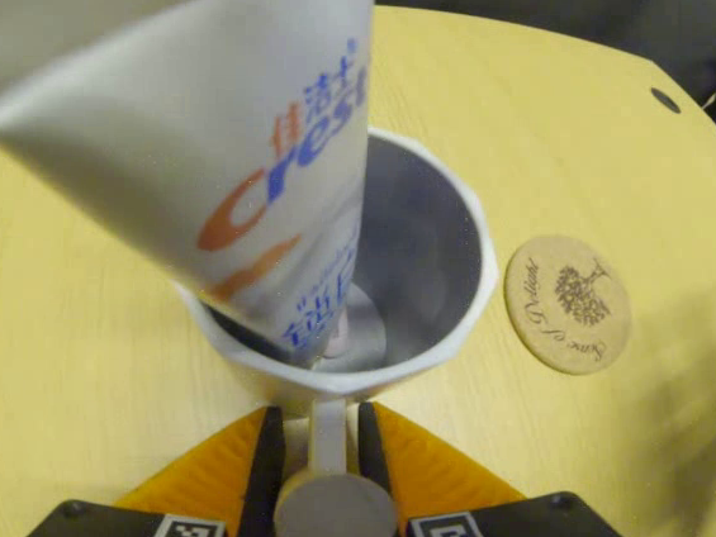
Q: Find the depth of the white cup seen at (430,277). Use m. A rough figure will do.
A: 0.14 m
Q: For this image, determine the depth of pixel (56,224). Use m. A rough figure will do.
A: 0.19 m
Q: Estimate how far from the lens pixel (626,400) is. Use m. A rough figure will do.
A: 0.18 m
Q: Would the round cork coaster seen at (568,304) be more than 0.1 m from the camera in this shot? True or false?
A: true
Q: How far from the camera would you say the wooden desktop seen at (1,343) is in m? A rough figure will do.
A: 0.15 m
Q: Range to pixel (48,231) in m? A rough figure will do.
A: 0.18 m
